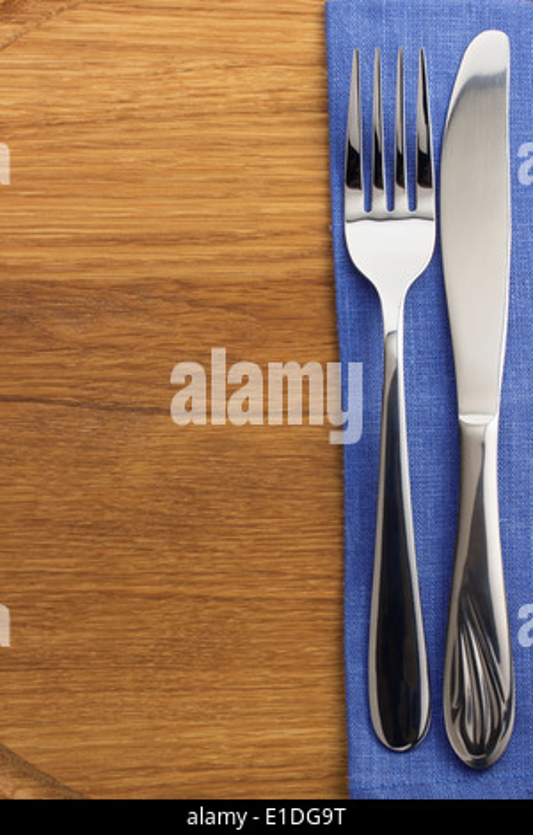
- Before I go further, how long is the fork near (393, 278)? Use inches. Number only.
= 8
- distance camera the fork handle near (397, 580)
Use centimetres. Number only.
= 42
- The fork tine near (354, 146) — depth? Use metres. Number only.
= 0.44
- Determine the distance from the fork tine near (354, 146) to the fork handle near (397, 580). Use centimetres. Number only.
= 13
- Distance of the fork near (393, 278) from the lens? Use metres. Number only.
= 0.43
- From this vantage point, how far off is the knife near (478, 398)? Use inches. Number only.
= 17
